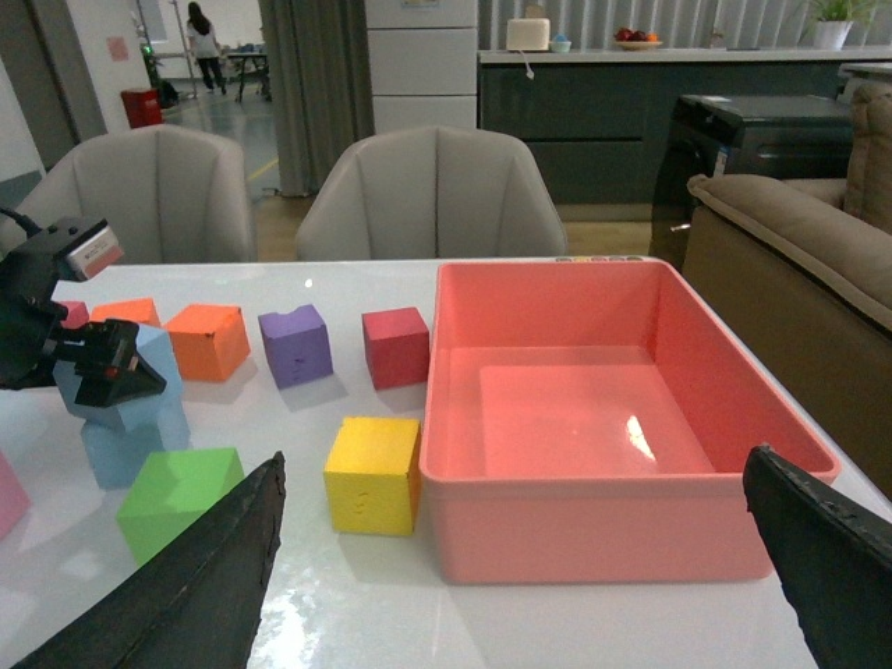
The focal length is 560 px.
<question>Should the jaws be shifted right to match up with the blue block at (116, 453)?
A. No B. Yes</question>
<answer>A</answer>
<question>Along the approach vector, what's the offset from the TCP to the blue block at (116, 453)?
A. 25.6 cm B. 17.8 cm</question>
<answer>A</answer>
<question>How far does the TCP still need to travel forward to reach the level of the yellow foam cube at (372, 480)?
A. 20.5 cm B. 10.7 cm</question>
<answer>A</answer>
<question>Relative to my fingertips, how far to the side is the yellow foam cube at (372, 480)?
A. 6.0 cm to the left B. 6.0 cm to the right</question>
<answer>A</answer>
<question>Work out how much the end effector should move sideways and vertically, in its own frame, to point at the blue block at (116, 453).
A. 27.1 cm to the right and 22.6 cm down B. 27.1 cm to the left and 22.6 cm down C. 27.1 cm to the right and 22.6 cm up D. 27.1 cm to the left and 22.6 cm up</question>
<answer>B</answer>
